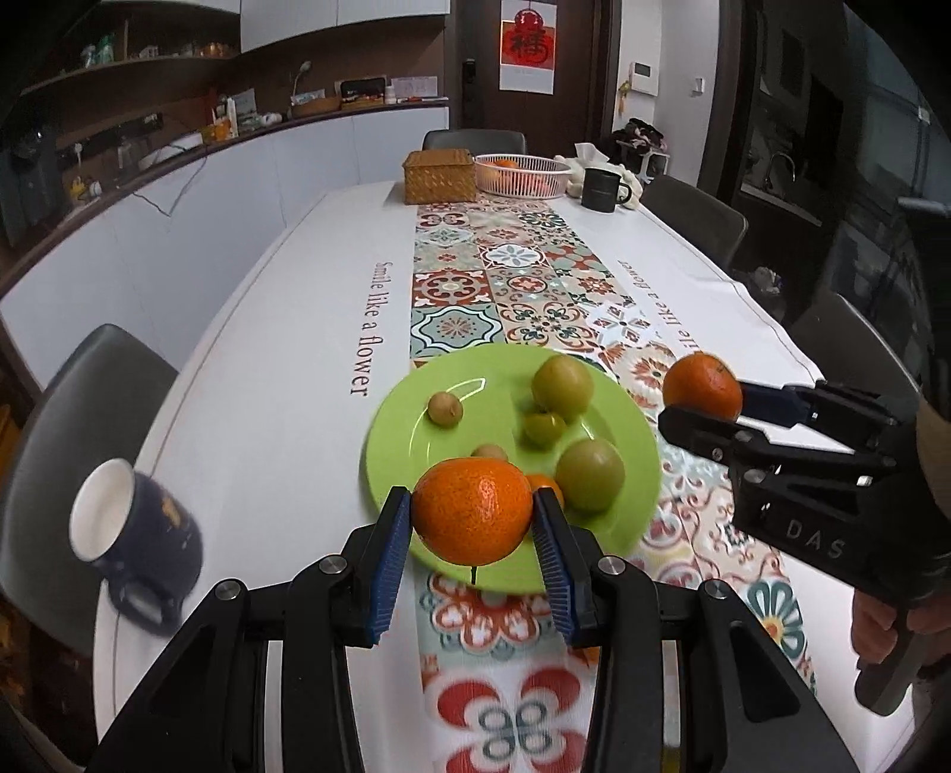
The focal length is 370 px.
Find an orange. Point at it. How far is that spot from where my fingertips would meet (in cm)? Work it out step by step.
Where the fingertips would meet: at (470, 499), depth ≈ 13.1 cm
Orange: at (470, 503), depth ≈ 10.1 cm
Forward = object depth − fingertip depth = 10.1 − 13.1 = -3.0 cm
Right of the fingertips ≈ 0.0 cm
Down from the fingertips ≈ -0.7 cm
Distance = √(forward² + right² + down²) = √((-3.0)² + 0.0² + (-0.7)²) = 3.1 cm
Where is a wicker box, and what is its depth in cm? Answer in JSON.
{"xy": [437, 175], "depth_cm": 66.2}
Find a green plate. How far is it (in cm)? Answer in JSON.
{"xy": [490, 377], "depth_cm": 31.6}
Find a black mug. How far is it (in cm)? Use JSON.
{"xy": [599, 194], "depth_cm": 69.3}
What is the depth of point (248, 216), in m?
1.169
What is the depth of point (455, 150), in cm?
77.7
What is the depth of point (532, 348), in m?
0.330
